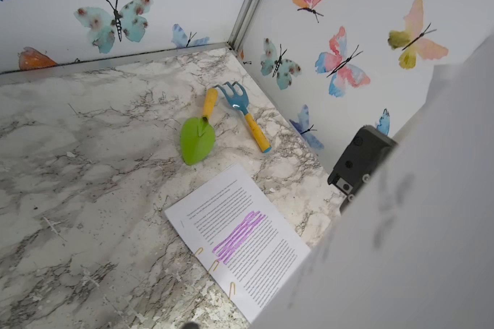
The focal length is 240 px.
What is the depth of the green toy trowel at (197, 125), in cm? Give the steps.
Real size: about 6.0 cm
Opposite edges: (183, 125), (212, 127)
Apparent size = sqrt((212 - 183)^2 + (127 - 125)^2) = 29 px
Depth = focal length * real size / apparent size = 240 * 6.0 / 29 = 49.7 cm
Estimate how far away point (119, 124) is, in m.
0.455
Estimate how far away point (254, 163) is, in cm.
58.6
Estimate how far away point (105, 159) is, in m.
0.415
